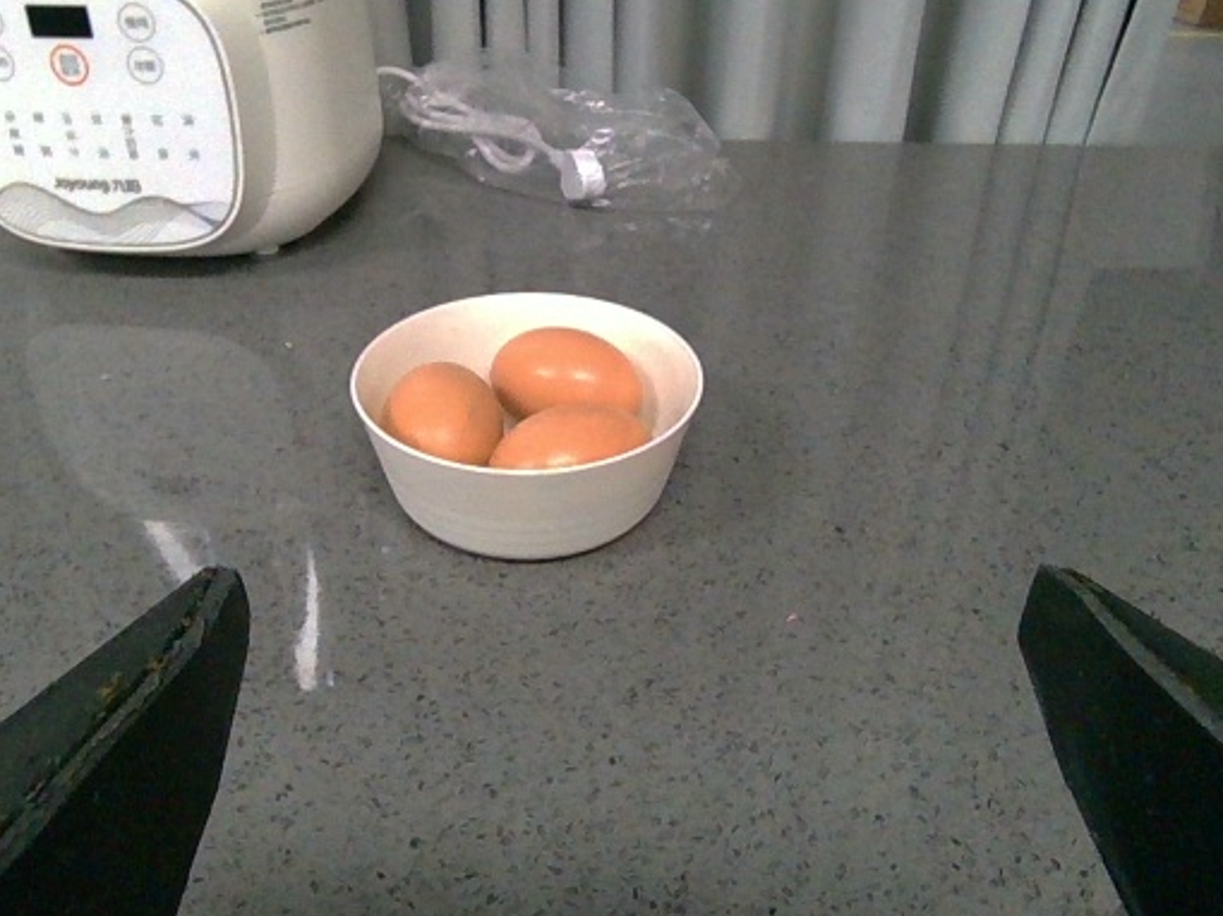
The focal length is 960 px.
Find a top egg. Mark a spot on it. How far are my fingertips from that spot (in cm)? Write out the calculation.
Where the fingertips would meet: at (615, 595), depth ≈ 10.0 cm
Top egg: at (550, 368), depth ≈ 34.8 cm
Ahead = object depth − fingertip depth = 34.8 − 10.0 = 24.8 cm
Right of the fingertips ≈ -0.4 cm
Down from the fingertips ≈ -2.7 cm
Distance = √(ahead² + right² + down²) = √(24.8² + (-0.4)² + (-2.7)²) = 24.9 cm
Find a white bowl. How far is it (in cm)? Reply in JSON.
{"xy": [485, 511], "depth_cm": 29.5}
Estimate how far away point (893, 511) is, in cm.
33.8
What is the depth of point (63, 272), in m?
0.520
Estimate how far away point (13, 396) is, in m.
0.408
